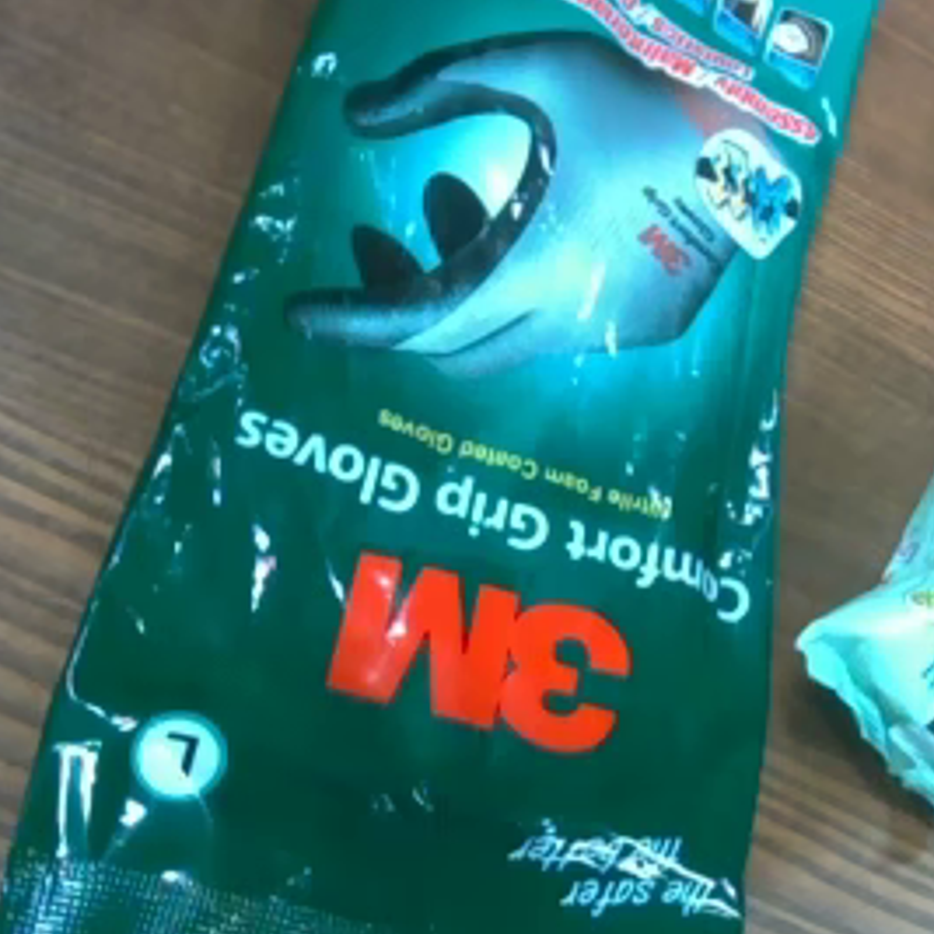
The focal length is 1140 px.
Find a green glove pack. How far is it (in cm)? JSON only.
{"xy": [383, 841], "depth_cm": 21.0}
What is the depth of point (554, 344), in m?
0.246
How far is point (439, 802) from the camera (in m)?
0.215
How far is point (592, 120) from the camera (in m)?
0.261
